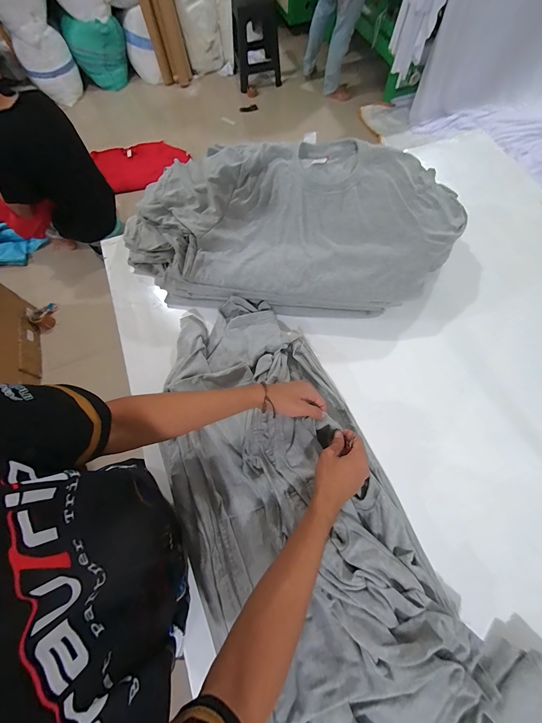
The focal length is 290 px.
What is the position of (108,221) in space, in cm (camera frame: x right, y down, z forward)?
(-94.9, -81.9, 166.6)

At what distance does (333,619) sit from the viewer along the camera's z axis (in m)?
0.45

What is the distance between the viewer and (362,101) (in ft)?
7.03

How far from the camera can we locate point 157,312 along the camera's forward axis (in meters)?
0.70

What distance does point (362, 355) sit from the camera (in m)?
0.65

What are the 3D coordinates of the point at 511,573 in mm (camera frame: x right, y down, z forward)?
(422, 371, 500)

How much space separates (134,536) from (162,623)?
104mm

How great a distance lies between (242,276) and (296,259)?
0.12 m

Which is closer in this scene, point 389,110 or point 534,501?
point 534,501

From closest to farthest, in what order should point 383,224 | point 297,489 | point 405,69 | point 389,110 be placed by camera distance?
point 297,489, point 383,224, point 405,69, point 389,110

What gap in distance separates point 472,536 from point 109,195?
206.2 centimetres

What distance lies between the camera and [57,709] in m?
0.19

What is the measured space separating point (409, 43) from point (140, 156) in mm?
1808

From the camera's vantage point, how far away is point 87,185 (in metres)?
1.52

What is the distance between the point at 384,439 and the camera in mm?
607

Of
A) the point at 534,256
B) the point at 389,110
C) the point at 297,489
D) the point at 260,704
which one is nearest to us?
the point at 260,704

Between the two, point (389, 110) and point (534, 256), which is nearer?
point (534, 256)

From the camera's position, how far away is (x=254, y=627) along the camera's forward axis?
354mm

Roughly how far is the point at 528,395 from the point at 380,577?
18.97 inches

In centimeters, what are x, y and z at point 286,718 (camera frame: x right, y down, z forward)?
(2.2, 50.0, 40.0)

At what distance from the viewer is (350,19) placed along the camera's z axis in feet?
5.91

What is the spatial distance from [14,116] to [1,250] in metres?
0.88
